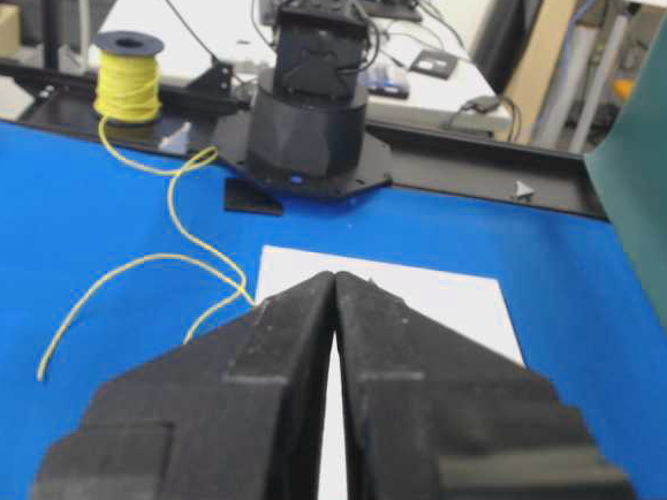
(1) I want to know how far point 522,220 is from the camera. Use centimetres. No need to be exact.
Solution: 83
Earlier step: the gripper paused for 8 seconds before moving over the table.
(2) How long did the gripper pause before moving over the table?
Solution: 8 seconds
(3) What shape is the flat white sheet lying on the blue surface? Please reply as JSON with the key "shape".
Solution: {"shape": "rectangular"}
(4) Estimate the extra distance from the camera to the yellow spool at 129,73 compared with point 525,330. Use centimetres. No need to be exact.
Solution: 20
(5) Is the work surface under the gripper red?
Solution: No, it's blue.
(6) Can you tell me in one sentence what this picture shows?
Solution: A dark two-fingered gripper reaches over a blue work surface with a white sheet on it, with loose yellow cord, a spool and a black robot base toward the back.
